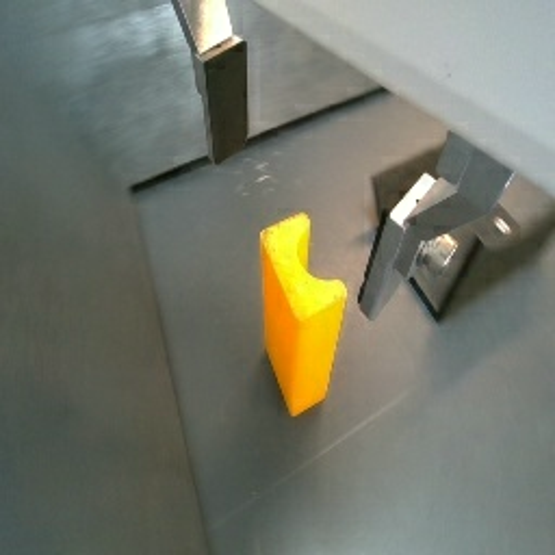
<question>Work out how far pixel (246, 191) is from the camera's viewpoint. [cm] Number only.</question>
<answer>34.6</answer>
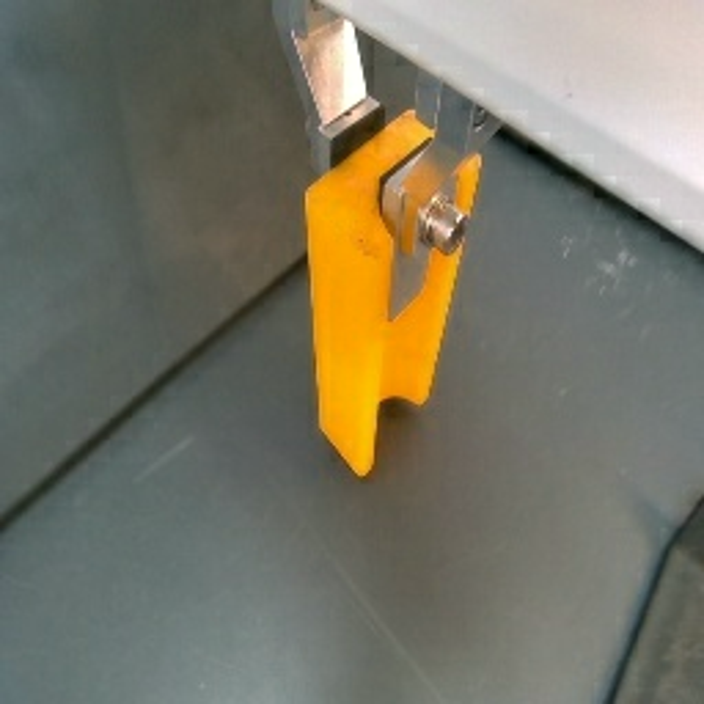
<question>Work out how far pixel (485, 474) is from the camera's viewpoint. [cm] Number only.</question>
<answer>19.8</answer>
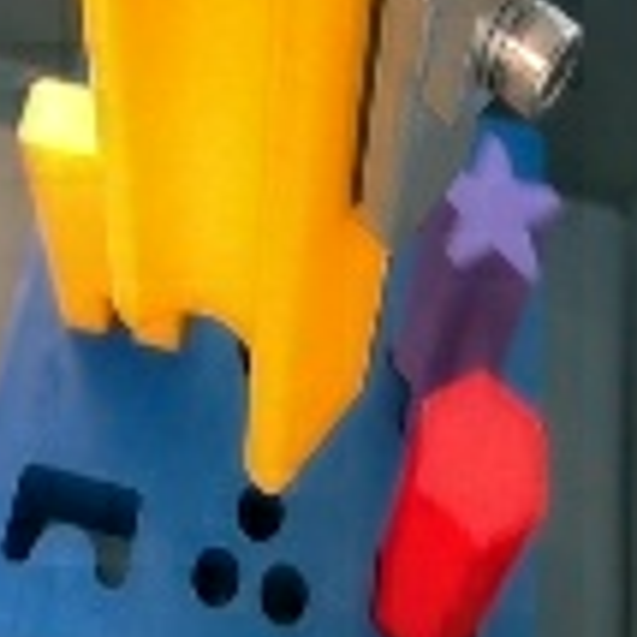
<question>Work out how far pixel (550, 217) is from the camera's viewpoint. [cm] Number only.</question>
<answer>32.0</answer>
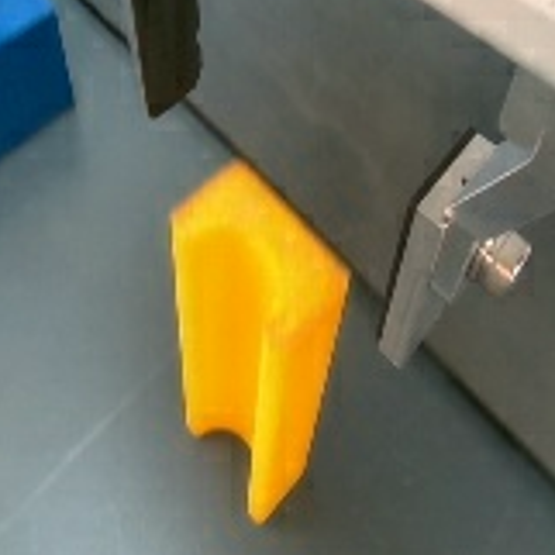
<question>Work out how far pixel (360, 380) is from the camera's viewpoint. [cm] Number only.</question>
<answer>25.3</answer>
